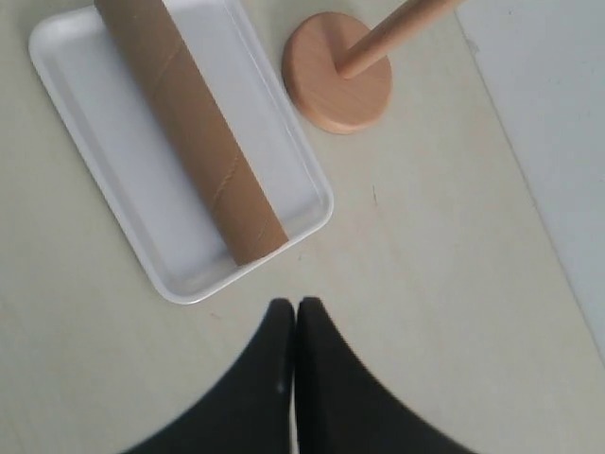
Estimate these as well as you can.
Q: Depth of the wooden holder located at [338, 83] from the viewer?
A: 48.8 cm
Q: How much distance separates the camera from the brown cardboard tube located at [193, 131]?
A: 37.0 cm
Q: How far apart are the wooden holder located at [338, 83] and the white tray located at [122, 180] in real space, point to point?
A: 23.7 cm
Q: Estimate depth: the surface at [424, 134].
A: 56.1 cm
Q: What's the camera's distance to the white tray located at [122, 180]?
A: 39.4 cm
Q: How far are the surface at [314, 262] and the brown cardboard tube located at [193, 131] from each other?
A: 18.0 cm
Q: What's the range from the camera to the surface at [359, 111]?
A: 49.5 cm
